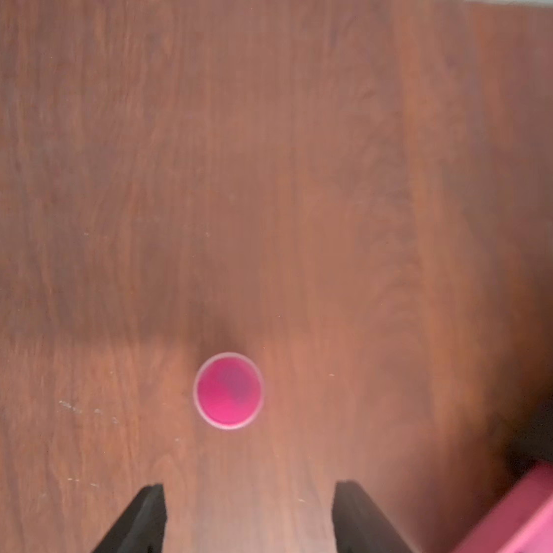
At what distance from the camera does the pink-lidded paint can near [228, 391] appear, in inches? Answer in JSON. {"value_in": 6.1}
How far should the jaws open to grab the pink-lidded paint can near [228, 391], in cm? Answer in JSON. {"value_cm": 3.5}
